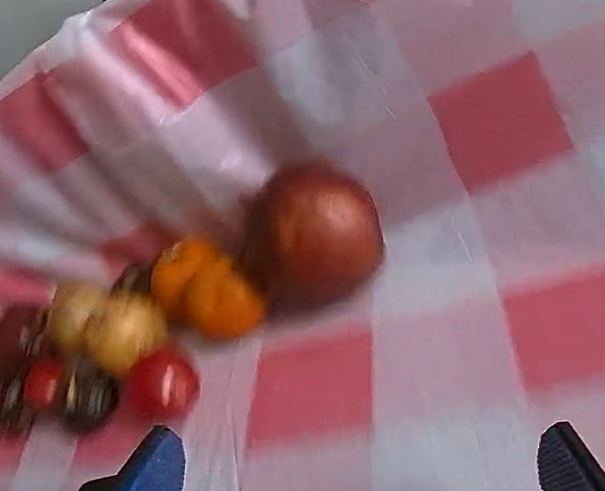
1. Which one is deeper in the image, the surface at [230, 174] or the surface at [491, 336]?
The surface at [230, 174]
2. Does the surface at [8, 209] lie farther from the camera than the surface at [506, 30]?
Yes
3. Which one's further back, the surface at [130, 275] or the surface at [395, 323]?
The surface at [130, 275]
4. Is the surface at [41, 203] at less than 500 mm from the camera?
Yes
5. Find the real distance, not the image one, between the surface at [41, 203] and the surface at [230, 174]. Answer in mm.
About 127 mm
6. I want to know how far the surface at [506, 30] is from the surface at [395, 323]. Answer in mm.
About 137 mm
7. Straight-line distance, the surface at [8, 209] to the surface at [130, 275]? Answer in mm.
About 97 mm
